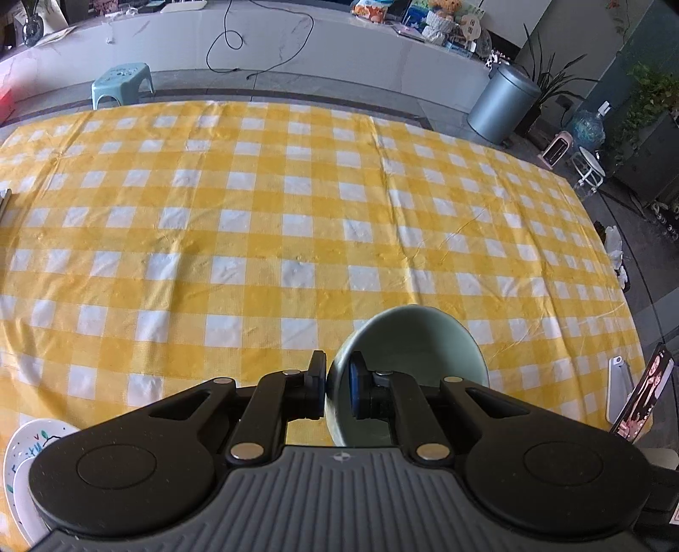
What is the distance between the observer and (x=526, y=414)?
0.070 metres

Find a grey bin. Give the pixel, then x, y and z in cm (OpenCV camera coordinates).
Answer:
[503,104], at (76.0, -83.2, 116.2)

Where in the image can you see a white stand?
(617, 389)

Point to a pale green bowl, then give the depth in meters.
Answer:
(418, 353), 0.178 meters

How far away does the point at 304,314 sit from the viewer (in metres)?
0.264

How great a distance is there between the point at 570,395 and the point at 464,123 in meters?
1.463

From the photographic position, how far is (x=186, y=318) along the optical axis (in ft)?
0.767

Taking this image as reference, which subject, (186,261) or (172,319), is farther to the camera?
(186,261)

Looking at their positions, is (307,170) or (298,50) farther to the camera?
(298,50)

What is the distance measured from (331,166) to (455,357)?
0.269m

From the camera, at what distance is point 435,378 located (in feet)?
0.579

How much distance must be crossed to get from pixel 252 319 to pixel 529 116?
1871 millimetres

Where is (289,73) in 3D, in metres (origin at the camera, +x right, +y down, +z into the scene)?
(-0.227, -0.930, 1.172)

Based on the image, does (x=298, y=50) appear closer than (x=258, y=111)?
No

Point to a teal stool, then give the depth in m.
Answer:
(123, 81), 0.726 m

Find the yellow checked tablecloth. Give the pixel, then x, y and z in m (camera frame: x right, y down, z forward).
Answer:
(276, 221), at (-0.062, -0.060, 0.300)

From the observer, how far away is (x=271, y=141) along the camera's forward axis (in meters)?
0.354

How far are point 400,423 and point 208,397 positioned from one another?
0.176 ft

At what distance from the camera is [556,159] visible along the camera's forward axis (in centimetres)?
139.5

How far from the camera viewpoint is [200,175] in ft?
0.993

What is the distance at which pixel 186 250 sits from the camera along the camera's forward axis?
0.260 m

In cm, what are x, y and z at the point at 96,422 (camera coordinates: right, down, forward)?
(-18.8, 10.7, 17.2)
